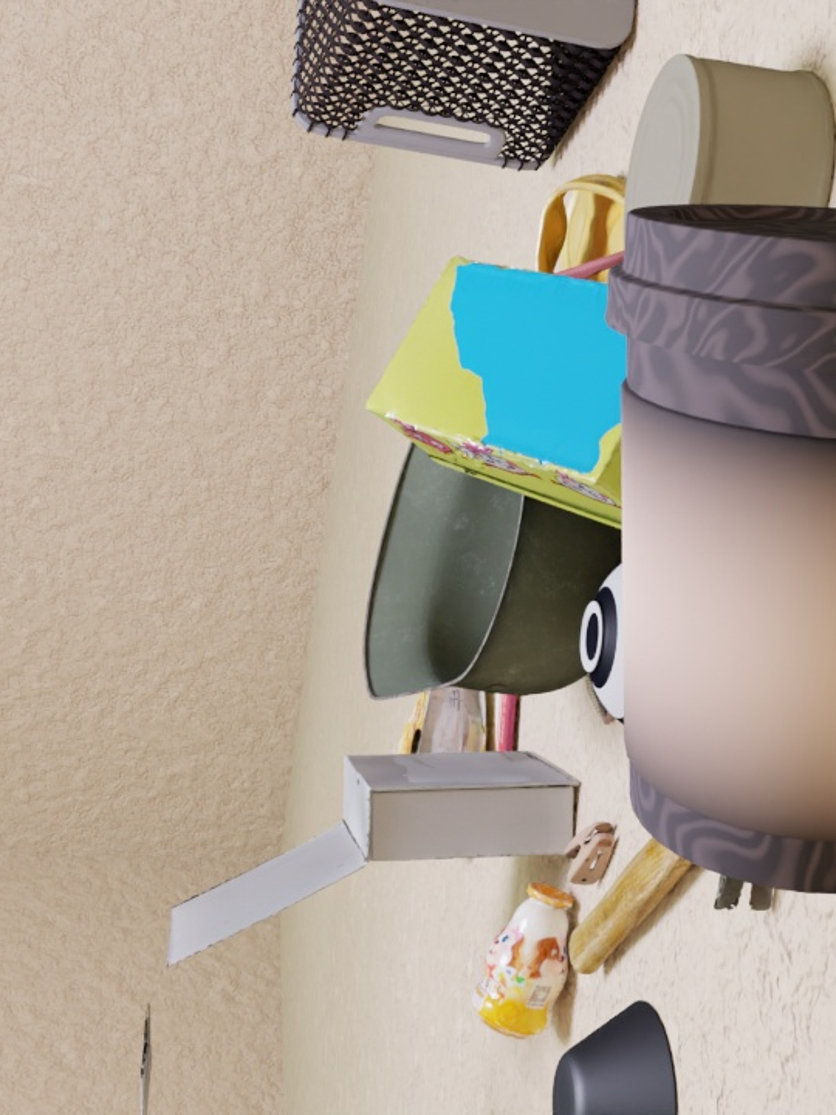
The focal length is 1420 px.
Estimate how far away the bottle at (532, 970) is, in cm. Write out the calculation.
Opposite edges: (562, 889), (497, 1031)
Physical size ≈ 11.7 cm
Apparent size = √((562 - 497)² + (1031 - 889)²) = 156 px
Depth = focal length · physical size / apparent size = 1420 · 11.7 / 156 = 106.5 cm
